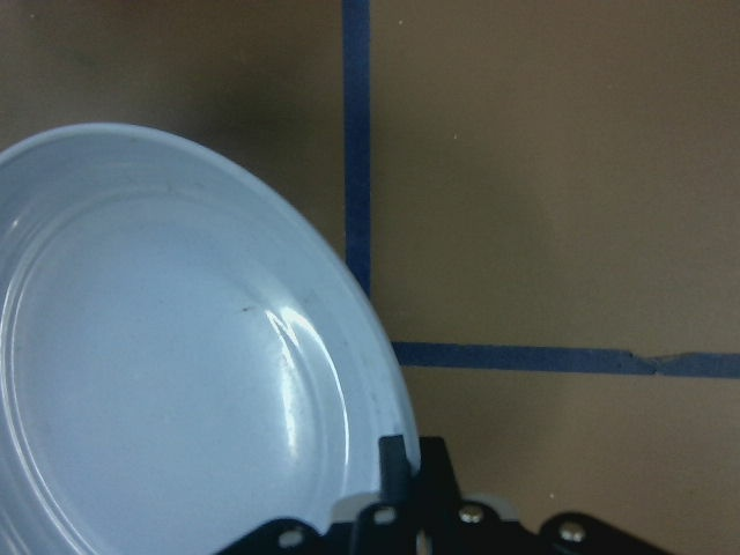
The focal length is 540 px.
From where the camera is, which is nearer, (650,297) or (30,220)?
(30,220)

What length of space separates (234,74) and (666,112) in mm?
159

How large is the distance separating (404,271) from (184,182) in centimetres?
8.7

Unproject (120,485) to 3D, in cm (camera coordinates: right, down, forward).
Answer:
(-9.3, 7.7, 19.8)

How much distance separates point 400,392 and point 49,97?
0.599ft

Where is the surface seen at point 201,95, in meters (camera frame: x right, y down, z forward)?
(-0.066, -0.070, 0.208)

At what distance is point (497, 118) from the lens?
197 mm

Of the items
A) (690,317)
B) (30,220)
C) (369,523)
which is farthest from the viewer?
(690,317)

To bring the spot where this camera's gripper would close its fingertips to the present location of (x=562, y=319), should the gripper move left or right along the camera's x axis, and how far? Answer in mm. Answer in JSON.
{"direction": "right", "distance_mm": 61}

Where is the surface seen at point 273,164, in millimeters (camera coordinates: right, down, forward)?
(-38, -44, 209)

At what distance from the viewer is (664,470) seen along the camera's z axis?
211mm

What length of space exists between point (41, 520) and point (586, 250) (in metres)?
0.227

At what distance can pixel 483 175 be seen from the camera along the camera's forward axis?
201 millimetres

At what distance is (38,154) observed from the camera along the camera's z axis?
16.0 cm

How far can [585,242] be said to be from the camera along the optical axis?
7.90 inches

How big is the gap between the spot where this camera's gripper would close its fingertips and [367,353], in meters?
0.037

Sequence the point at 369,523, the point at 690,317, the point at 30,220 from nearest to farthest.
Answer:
the point at 369,523
the point at 30,220
the point at 690,317

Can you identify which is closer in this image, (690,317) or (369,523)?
(369,523)

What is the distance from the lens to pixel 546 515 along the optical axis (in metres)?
0.220

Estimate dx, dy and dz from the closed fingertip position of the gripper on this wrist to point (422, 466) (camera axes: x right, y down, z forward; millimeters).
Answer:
(1, -8, -19)

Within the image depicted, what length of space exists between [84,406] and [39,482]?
0.035 meters

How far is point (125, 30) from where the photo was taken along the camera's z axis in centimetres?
20.7

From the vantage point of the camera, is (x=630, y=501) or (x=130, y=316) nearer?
(x=130, y=316)

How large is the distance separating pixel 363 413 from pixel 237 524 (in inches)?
2.52

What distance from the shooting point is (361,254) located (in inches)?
8.30

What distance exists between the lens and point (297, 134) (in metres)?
0.206

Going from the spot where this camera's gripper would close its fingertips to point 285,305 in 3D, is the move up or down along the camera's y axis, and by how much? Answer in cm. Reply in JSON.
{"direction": "up", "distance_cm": 4.8}
